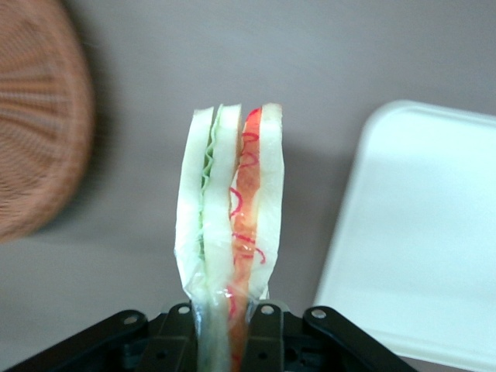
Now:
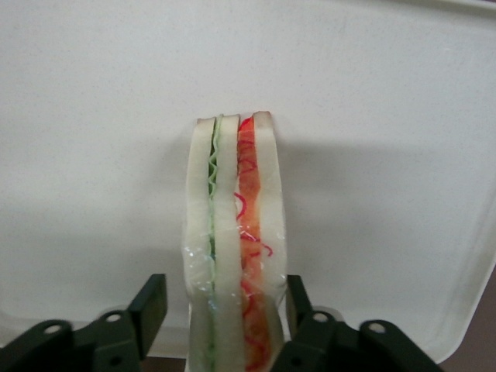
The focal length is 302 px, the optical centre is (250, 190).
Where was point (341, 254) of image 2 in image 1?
out of view
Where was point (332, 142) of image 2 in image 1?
out of view
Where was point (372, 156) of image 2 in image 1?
out of view
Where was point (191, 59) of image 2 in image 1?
out of view
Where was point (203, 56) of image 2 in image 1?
out of view
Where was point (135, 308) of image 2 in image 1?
on the gripper
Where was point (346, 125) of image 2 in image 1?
out of view
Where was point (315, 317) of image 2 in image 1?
on the gripper
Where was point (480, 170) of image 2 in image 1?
out of view
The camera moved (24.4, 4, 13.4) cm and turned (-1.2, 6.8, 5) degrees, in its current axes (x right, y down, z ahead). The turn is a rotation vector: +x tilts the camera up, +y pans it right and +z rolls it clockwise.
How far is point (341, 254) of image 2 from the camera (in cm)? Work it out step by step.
Same point in image 1: out of view, so can't triangulate
Depth: about 22.2 cm
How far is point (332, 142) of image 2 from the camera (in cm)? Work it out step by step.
Same point in image 1: out of view, so can't triangulate
Depth: about 19.5 cm
